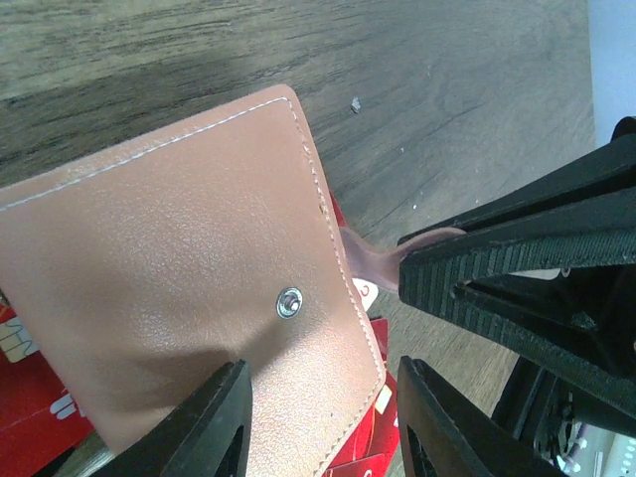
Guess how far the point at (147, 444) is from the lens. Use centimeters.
~5.6 cm
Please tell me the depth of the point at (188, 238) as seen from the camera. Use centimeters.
~8.4 cm
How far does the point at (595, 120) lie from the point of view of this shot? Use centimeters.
~50.2 cm
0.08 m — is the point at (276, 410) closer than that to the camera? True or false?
False
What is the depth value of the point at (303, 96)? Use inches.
~5.2 in
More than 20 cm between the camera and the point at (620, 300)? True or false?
False
